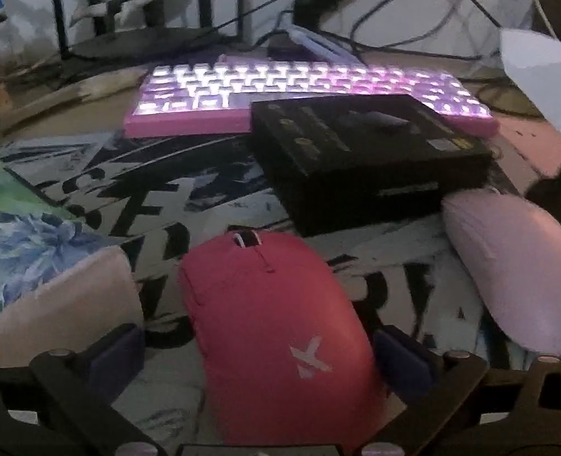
pixel of the flat black box ... x=368, y=154
lilac mouse position in the image ... x=524, y=271
the surface at x=408, y=149 observed depth ... 23 centimetres
the pink-red computer mouse at x=279, y=332 camera range ... 12 centimetres
the surface at x=363, y=106/the surface at x=241, y=422 closer to camera ... The surface at x=241, y=422
